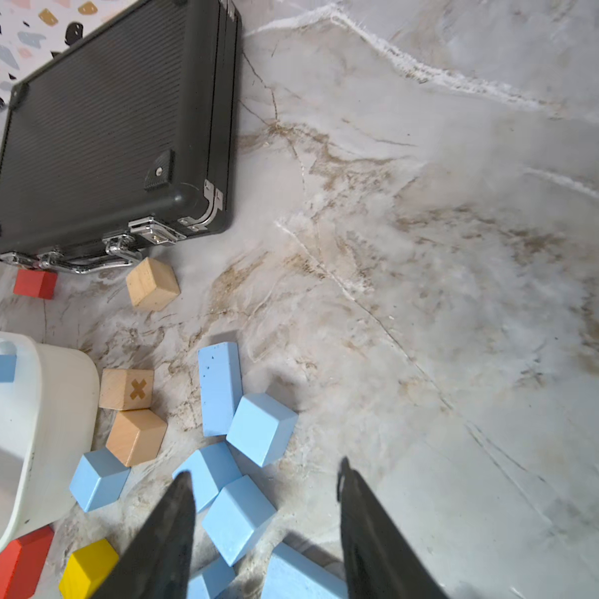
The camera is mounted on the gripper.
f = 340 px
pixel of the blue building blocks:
column 260, row 427
